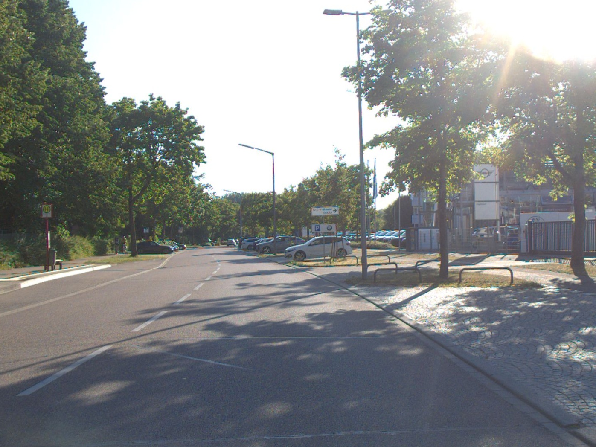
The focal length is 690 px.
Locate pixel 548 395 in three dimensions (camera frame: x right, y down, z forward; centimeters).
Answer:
(235, 154, 639)

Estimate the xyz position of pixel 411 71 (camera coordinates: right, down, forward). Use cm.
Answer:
(322, -412, 1955)

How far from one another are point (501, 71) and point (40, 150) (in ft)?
94.1

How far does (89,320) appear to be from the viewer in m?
13.4

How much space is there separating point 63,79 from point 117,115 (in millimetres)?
9638

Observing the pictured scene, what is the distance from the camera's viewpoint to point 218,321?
12.5 m

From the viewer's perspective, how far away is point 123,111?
187 feet

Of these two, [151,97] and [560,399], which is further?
[151,97]

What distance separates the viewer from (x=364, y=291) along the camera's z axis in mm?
19008

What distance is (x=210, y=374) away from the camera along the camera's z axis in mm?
7702

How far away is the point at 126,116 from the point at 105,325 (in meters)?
45.2

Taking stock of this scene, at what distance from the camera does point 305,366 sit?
8.06 m

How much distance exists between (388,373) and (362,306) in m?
7.54

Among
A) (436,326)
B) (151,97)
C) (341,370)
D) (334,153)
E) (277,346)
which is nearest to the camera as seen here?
(341,370)

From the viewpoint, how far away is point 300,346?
376 inches

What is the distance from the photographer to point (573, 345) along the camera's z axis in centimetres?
887

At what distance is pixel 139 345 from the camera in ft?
32.0

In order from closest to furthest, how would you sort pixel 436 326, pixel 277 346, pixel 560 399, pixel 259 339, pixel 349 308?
1. pixel 560 399
2. pixel 277 346
3. pixel 259 339
4. pixel 436 326
5. pixel 349 308

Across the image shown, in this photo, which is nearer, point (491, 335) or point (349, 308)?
point (491, 335)

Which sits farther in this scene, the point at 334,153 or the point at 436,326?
the point at 334,153

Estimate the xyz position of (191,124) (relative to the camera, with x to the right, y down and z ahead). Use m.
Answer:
(-9.00, -7.97, 58.83)

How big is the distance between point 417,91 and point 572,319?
33.2 ft

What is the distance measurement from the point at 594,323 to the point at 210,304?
8.29 meters
